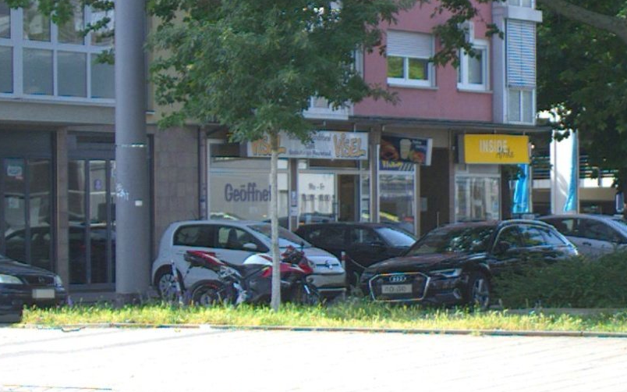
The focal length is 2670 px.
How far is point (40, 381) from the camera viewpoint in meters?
24.9

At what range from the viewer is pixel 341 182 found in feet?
213

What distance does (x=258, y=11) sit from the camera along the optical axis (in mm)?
33126

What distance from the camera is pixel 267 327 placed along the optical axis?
30.6m

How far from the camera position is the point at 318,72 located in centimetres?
3280

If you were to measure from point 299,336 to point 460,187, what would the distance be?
1419 inches

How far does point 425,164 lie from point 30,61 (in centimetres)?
1701

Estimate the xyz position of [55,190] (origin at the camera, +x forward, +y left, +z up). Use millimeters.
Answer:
(51791, 5008, 98)

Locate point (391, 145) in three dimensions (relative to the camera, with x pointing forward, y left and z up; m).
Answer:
(61.98, -1.82, 1.16)

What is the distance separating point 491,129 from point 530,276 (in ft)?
82.3

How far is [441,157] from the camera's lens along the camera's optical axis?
61175mm

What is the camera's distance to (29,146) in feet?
165

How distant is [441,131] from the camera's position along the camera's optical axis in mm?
63842

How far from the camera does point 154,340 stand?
29.4 m

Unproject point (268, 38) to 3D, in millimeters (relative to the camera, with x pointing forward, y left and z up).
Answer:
(32910, 553, 1921)
